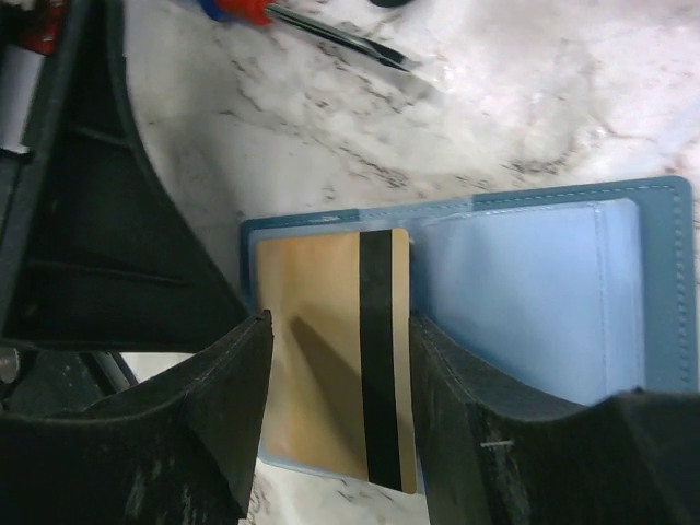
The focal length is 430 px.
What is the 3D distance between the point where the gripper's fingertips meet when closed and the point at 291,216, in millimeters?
54

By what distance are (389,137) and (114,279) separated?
0.105m

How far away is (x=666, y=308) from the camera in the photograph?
0.387 ft

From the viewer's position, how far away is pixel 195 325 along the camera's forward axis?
15.0 centimetres

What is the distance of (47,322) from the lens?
0.123 m

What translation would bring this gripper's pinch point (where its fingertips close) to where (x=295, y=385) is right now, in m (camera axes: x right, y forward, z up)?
(-0.016, 0.010, -0.025)

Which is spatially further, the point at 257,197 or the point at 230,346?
the point at 257,197

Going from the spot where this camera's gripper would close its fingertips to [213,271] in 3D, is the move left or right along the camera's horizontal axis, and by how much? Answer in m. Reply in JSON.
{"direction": "left", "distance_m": 0.043}

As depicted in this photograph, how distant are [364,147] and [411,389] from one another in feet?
0.296

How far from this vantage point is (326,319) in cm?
15.3

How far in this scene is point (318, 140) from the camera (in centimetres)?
17.2

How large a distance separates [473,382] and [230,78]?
173mm

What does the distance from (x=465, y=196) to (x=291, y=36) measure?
0.331 ft

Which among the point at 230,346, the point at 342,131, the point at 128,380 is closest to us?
the point at 230,346

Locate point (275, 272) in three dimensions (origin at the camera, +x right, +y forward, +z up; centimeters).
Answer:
(-3.0, 16.5, -0.3)

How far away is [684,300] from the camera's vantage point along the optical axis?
0.117m

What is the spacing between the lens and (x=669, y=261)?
4.63 inches

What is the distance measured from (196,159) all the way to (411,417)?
0.154 m

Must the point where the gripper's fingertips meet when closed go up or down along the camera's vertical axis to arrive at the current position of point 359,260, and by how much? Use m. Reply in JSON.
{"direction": "up", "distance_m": 0.021}

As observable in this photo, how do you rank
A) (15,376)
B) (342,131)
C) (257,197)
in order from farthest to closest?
(15,376) → (257,197) → (342,131)

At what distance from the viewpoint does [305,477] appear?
18.0cm

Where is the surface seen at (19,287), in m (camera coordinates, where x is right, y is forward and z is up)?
(-0.089, 0.113, -0.006)

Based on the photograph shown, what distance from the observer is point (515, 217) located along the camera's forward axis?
13.2cm

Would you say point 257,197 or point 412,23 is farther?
point 257,197

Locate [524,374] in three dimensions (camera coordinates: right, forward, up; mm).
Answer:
(50, 125, -32)

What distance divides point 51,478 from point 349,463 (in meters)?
0.116
